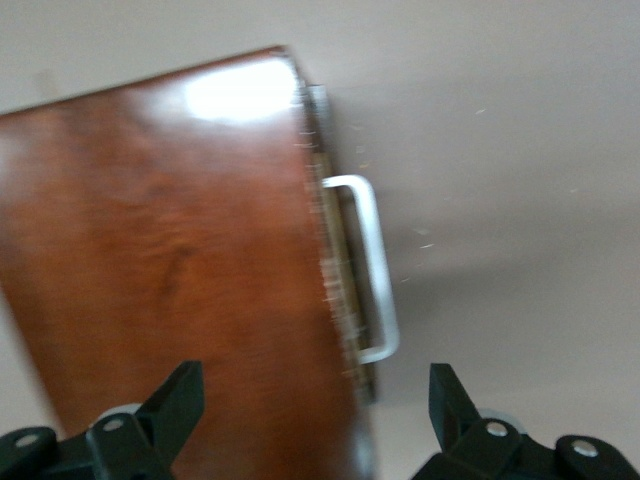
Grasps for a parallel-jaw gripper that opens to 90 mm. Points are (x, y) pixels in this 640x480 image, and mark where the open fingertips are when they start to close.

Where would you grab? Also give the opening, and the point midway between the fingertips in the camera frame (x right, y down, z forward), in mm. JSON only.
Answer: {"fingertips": [[355, 231], [383, 227]], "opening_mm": 33, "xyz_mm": [55, -17, 460]}

